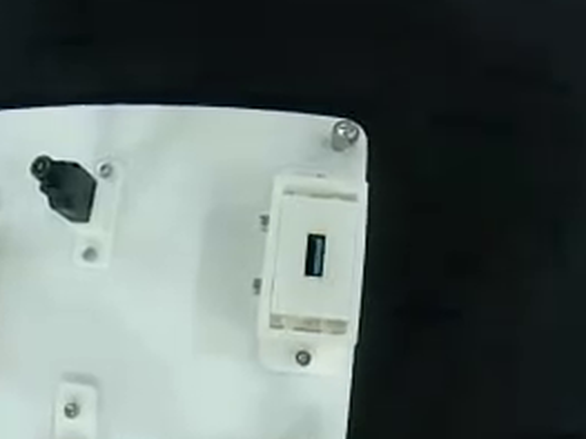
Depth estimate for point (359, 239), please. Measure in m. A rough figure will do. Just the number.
0.14
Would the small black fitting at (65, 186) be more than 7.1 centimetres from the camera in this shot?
yes
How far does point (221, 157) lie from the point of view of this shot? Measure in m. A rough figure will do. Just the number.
0.17
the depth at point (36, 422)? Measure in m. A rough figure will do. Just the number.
0.14
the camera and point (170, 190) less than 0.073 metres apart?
no
